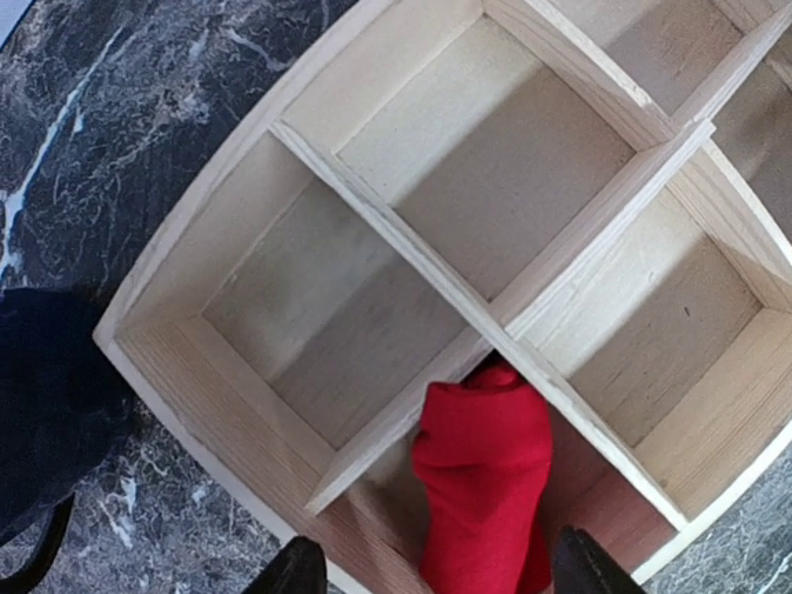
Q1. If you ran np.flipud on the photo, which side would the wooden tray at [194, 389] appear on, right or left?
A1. left

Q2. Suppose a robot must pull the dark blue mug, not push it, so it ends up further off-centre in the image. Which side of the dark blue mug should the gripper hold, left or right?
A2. left

